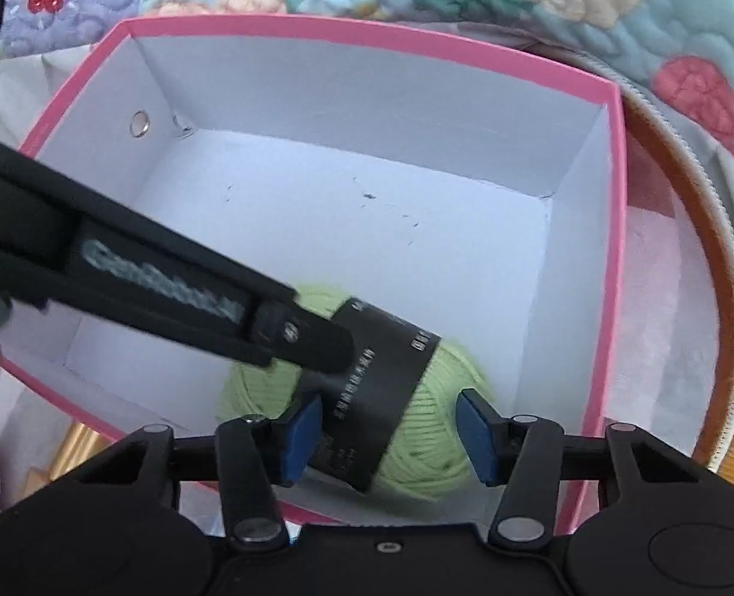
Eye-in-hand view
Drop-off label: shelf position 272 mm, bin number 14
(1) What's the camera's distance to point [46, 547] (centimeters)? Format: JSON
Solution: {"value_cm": 4.5}
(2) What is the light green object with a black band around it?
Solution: It is a ball of yarn with a black paper label.
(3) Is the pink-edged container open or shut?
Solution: Open
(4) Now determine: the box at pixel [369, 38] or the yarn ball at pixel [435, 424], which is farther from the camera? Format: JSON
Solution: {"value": "box"}
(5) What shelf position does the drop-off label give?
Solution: The label gives a shelf position of 272 mm.
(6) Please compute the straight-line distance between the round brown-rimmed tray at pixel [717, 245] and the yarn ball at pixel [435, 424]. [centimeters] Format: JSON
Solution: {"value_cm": 16.8}
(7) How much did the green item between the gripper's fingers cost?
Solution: Can't tell from the photo
